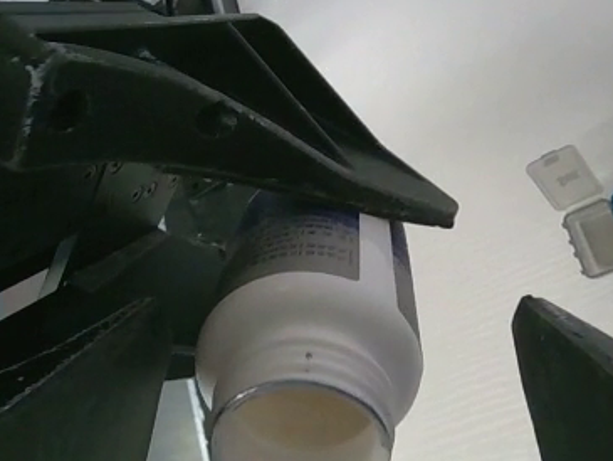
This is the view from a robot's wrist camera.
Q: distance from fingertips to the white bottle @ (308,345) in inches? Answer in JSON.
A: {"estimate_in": 1.0}
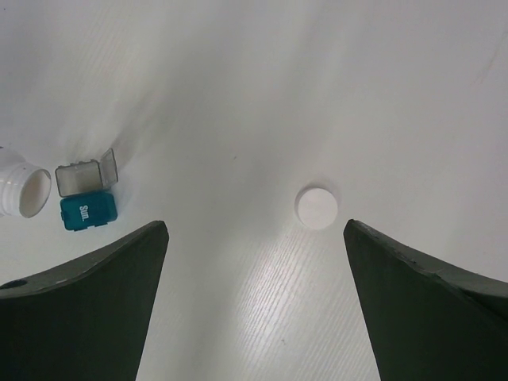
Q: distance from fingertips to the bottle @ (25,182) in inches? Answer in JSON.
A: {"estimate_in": 6.5}
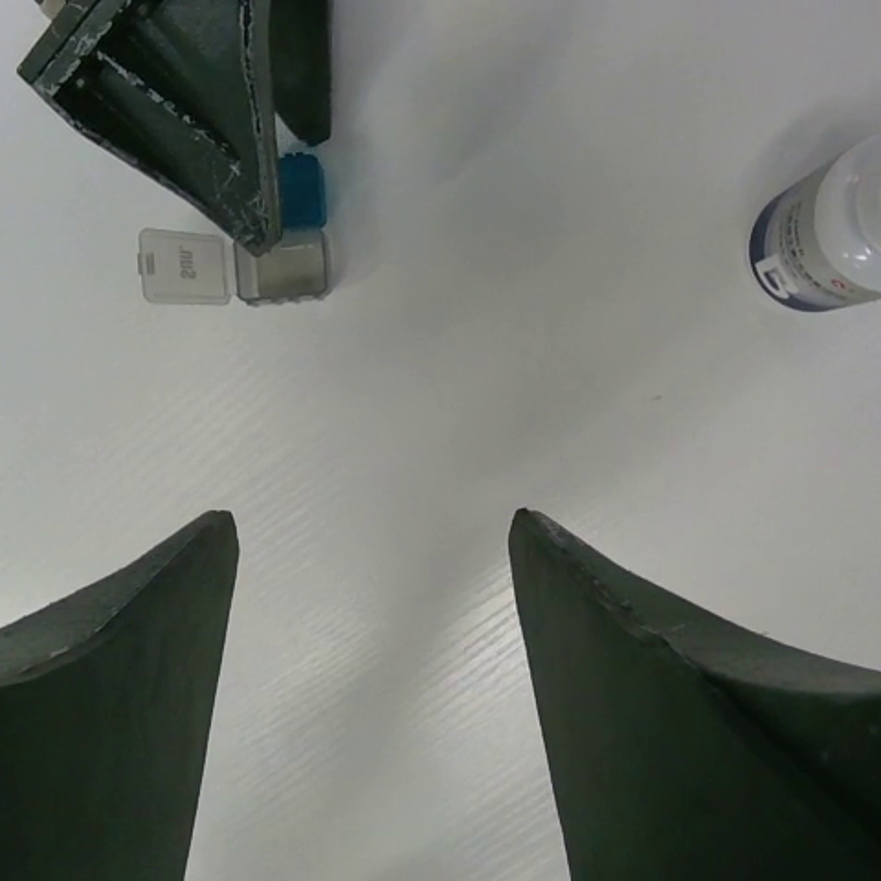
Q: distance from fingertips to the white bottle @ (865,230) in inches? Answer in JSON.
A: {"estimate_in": 7.0}
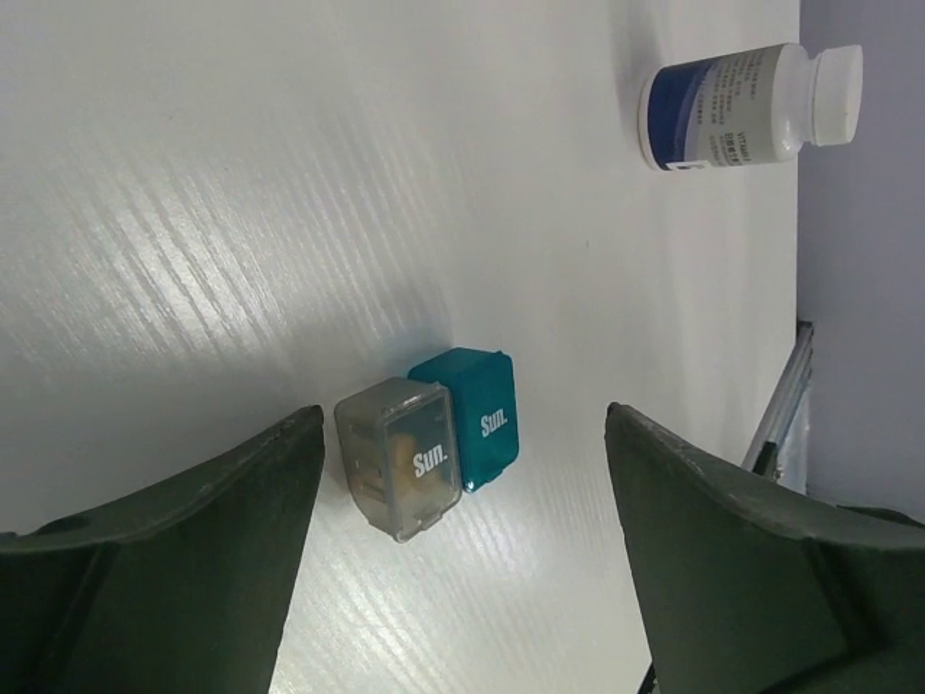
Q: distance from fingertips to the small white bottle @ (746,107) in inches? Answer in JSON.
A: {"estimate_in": 8.0}
